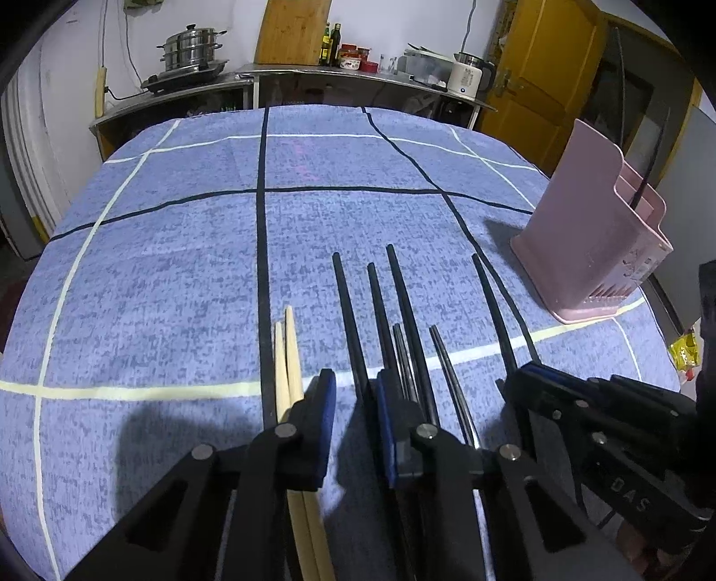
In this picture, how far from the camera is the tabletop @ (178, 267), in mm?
146 mm
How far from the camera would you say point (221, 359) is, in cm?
12.1 cm
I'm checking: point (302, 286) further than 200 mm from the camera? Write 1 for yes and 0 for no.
0
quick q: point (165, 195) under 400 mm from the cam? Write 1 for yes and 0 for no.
1
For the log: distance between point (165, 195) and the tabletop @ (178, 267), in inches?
4.0 in
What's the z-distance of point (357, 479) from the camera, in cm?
10.0 cm
